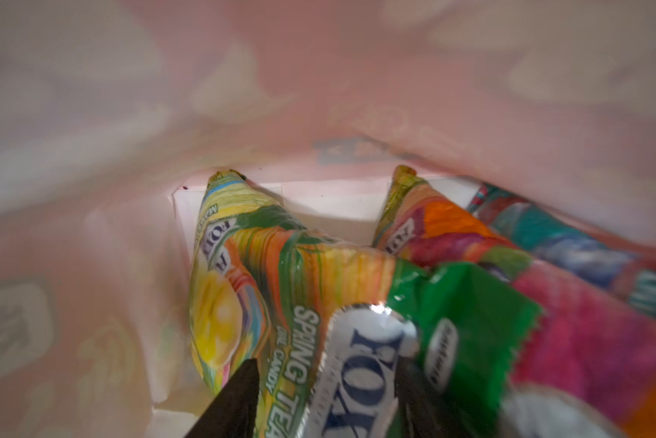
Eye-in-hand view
wrist-cam TCP alignment to the lengthwise green packet located at (274, 276): left 2.0 centimeters / up 2.3 centimeters
the lengthwise green packet located at (274, 276) offset from the fingertips along pointing direction: 2.4 centimeters
